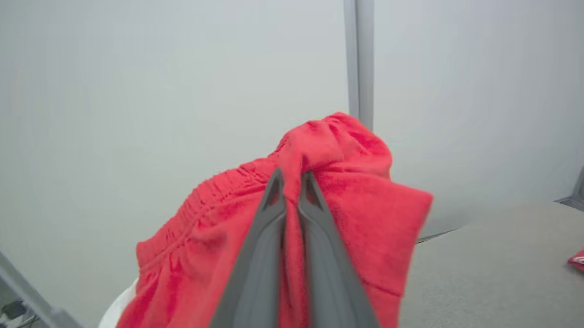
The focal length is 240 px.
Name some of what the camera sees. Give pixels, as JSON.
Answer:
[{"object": "red garment", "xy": [371, 210]}]

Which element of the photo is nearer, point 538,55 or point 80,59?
point 80,59

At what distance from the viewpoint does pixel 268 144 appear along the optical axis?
23.68 inches

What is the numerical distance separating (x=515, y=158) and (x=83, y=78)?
1.257 meters

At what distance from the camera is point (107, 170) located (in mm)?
555

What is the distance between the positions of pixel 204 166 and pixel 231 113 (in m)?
0.154

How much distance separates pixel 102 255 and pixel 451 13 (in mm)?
1113

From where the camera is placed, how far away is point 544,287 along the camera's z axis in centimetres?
38.1

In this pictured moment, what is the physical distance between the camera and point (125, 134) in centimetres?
53.0

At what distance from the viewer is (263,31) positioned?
0.495m

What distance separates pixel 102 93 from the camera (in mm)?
487

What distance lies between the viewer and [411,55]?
22.20 inches

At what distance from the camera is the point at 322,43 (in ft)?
1.717

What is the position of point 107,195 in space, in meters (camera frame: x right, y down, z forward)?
(-0.458, 0.079, 0.582)

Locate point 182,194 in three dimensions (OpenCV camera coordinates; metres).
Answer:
(-0.286, 0.079, 0.617)

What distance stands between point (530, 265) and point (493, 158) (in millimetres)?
454

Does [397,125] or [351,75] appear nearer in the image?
[351,75]

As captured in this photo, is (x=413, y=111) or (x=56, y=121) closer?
(x=56, y=121)
